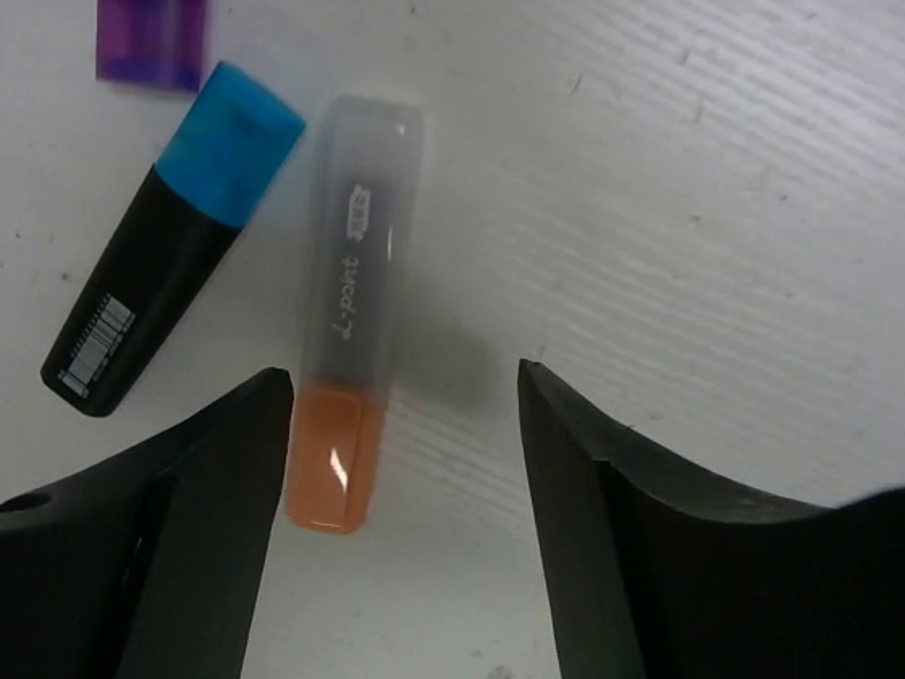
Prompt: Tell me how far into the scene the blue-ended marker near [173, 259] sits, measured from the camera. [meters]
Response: 0.163 m

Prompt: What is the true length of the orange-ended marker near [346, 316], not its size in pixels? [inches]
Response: 4.5 in

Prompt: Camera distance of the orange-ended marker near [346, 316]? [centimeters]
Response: 16.2 cm

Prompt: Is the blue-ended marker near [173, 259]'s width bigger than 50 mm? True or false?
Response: false

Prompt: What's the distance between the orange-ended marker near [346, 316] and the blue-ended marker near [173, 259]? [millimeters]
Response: 47 mm

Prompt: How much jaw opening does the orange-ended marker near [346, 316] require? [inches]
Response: 0.9 in

